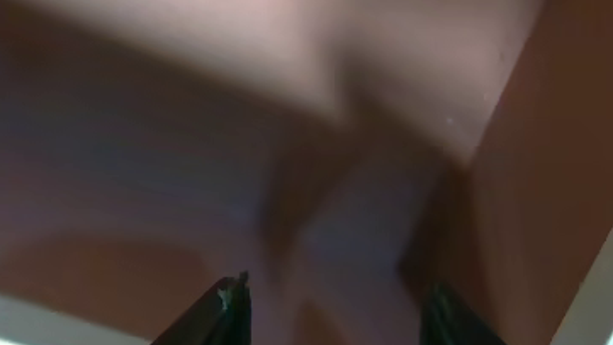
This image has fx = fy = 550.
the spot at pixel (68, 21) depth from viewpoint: 170 mm
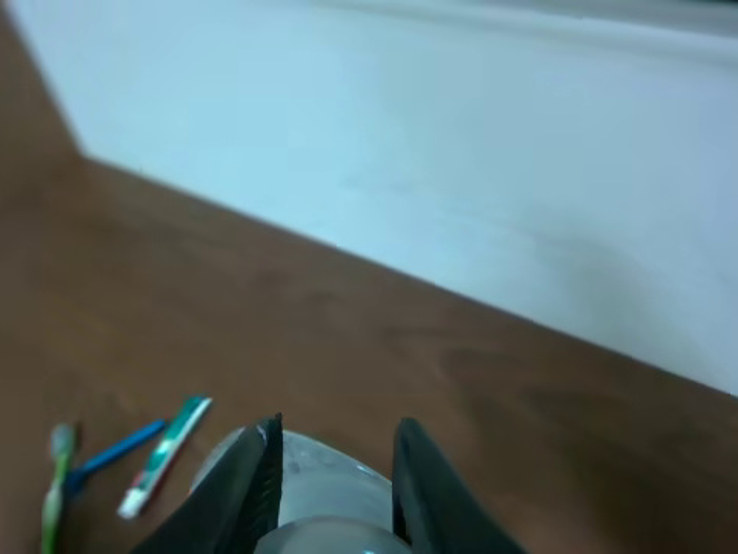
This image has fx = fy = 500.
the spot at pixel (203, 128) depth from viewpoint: 709 mm
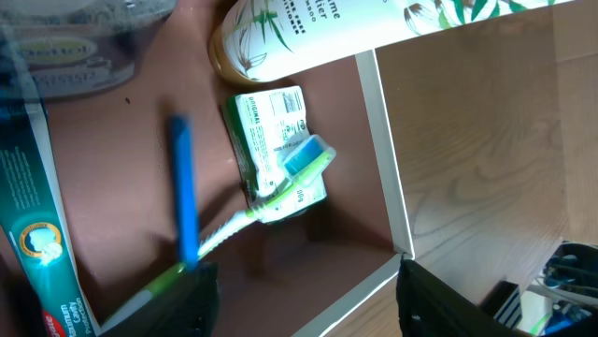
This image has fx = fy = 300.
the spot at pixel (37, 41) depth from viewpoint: 81 mm
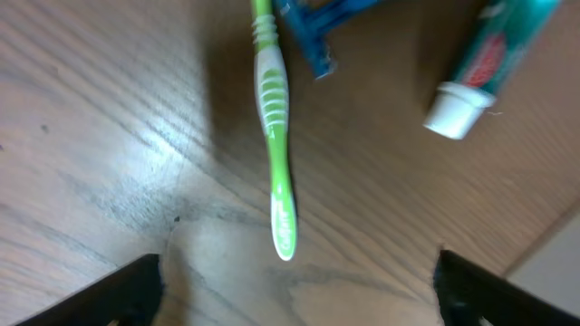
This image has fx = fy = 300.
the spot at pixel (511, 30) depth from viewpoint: 124 mm
